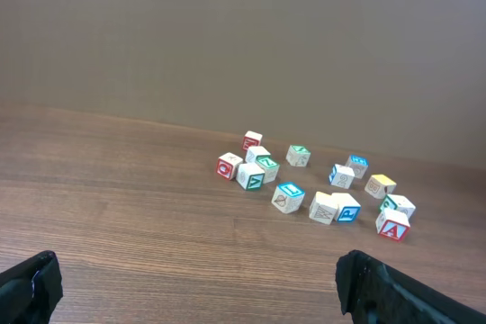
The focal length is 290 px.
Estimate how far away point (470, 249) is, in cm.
41.4
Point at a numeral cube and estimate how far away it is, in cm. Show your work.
Pixel: (286, 201)
Opposite edges: (281, 211), (294, 184)
Apparent span = √((294 - 281)² + (211 - 184)²) = 30 px
Physical span ≈ 4.4 cm
Depth = focal length × physical span / apparent span = 290 × 4.4 / 30 = 42.5 cm
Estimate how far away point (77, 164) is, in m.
0.430
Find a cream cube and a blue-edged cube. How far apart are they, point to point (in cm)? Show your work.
Cream cube: at (324, 205), depth ≈ 39.7 cm
Blue-edged cube: at (348, 205), depth ≈ 40.5 cm
Offset in the image plane ≈ 3.7 cm
Depth offset = 40.5 - 39.7 = 0.8 cm
Straight-line distance = √(offset in the image plane² + depth offset²) = √(3.7² + 0.8²) = 3.8 cm
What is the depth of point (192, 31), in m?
0.531
